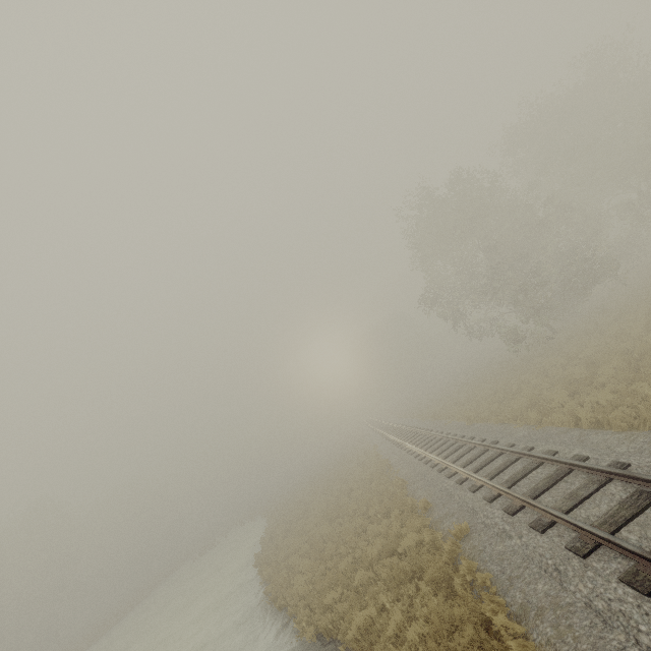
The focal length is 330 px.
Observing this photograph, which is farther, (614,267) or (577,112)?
(577,112)

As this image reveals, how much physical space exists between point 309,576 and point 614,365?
1504cm

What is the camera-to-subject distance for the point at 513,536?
24.2ft

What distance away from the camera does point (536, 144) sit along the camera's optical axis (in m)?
28.9

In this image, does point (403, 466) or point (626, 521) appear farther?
point (403, 466)

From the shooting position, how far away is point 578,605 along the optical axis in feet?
16.7

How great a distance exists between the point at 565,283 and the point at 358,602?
2782cm

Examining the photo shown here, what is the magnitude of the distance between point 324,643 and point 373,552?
108 inches

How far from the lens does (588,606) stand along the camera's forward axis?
4980 millimetres

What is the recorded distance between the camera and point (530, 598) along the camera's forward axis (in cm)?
575

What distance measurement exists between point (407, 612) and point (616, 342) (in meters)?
16.2

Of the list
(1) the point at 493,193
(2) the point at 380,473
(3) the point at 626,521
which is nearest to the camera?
(3) the point at 626,521

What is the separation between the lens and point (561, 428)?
11148 mm

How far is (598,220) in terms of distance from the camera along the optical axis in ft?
97.0

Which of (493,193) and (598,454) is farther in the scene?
(493,193)

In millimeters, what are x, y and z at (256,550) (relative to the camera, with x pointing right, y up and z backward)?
(-5468, -17943, -25922)

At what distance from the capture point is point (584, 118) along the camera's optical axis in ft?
99.5

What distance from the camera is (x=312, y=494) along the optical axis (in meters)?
29.2

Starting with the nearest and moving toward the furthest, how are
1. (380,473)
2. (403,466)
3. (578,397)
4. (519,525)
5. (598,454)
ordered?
(519,525) → (598,454) → (578,397) → (403,466) → (380,473)
